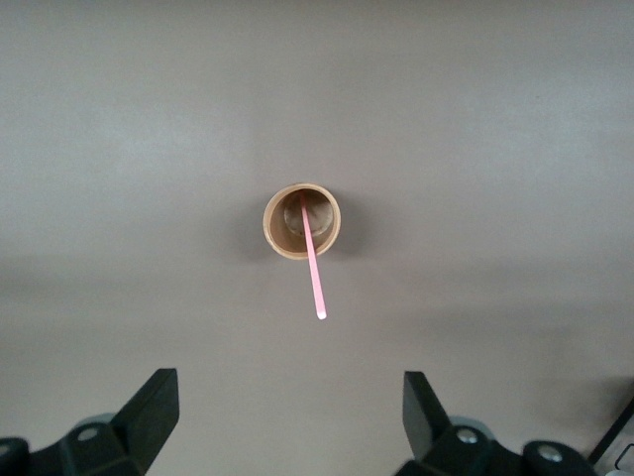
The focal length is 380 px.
Projected onto the approach axis, the distance from the fingertips to the brown cup seen at (284, 210) comes to 356 mm.
With the gripper as reference, the brown cup seen at (284, 210) sits to the left.
